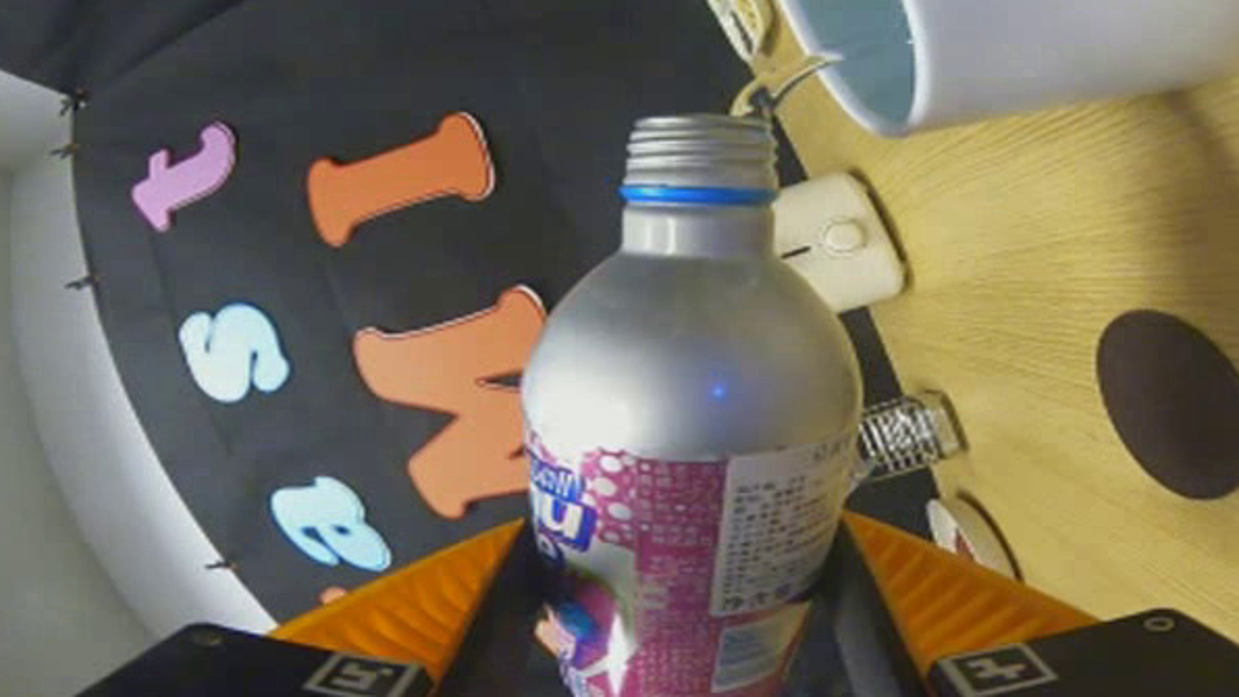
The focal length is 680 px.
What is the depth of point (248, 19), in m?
0.886
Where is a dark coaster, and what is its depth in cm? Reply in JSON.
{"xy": [1177, 402], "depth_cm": 19.0}
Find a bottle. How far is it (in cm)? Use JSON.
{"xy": [684, 448], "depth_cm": 10.1}
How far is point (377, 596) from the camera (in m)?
0.103
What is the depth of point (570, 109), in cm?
89.1
